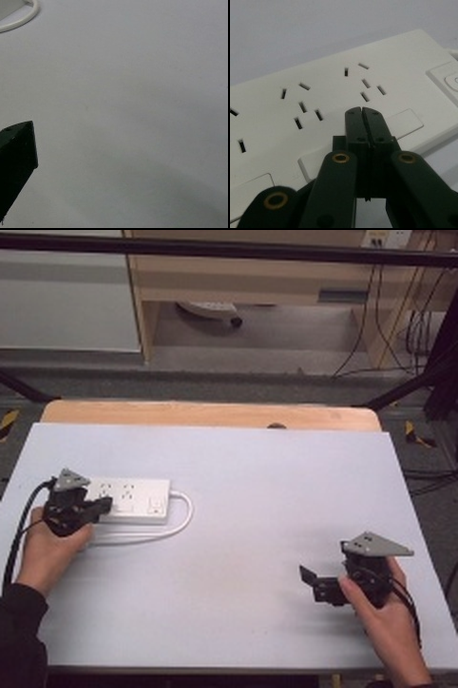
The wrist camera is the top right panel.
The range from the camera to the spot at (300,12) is 8.4 inches.
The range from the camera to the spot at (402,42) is 6.4 inches.
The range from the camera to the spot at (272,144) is 4.2 inches.
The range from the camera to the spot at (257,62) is 6.7 inches.
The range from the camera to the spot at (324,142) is 4.4 inches.
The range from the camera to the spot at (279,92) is 5.0 inches.
